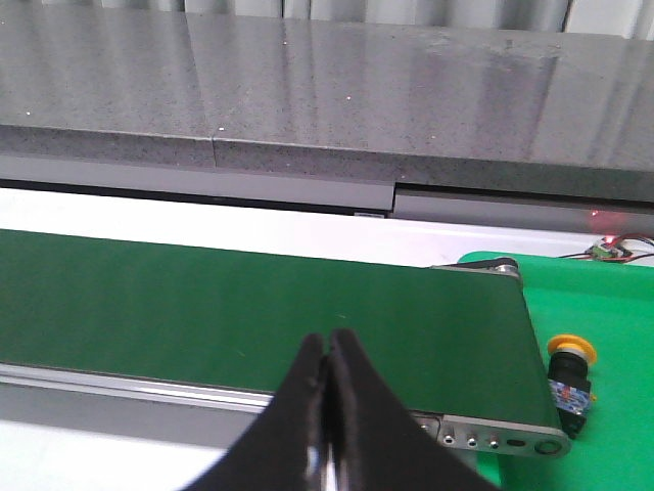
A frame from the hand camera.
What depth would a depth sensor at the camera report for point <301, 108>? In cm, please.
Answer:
65.8 cm
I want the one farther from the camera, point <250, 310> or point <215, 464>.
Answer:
Point <250, 310>
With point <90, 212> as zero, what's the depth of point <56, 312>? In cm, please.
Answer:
-22.9 cm
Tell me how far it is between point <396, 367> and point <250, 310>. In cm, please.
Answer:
12.2 cm
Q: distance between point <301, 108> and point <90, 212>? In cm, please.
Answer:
29.3 cm
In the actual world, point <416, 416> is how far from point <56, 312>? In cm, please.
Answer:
27.9 cm
